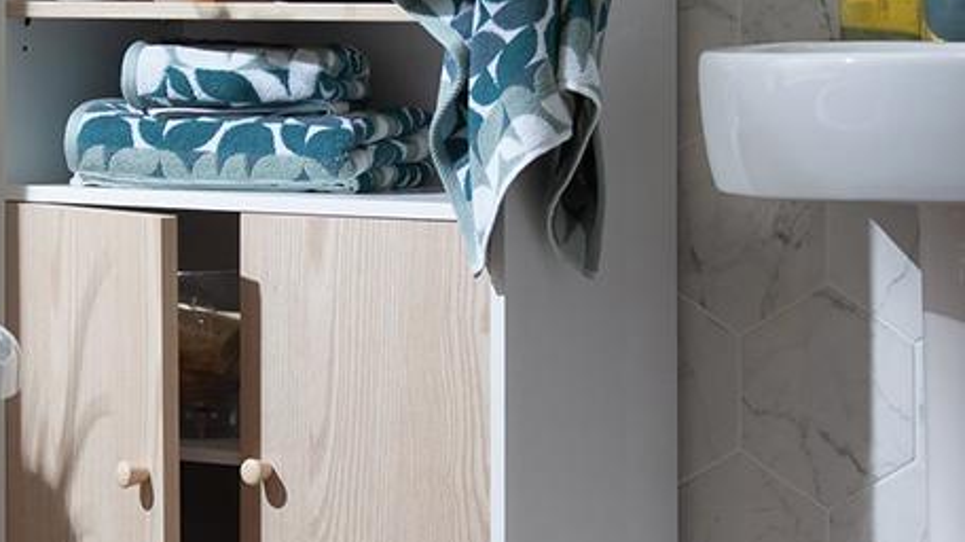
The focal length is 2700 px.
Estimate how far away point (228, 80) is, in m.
3.057
